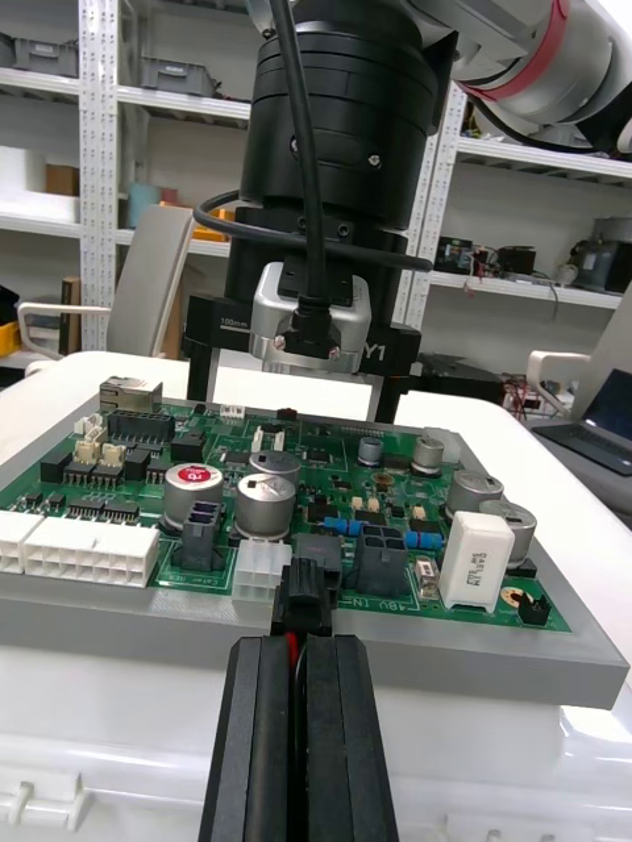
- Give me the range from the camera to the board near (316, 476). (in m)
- Maybe 0.212 metres.
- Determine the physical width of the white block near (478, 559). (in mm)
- Around 17 millimetres across.
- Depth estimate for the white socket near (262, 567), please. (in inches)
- It's roughly 5.3 inches from the lens.
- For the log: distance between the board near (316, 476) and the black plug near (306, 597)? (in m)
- Roughly 0.099 metres in a straight line.
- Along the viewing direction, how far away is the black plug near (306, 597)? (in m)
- About 0.114 metres from the camera.
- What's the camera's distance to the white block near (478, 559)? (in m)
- 0.137 metres or so.
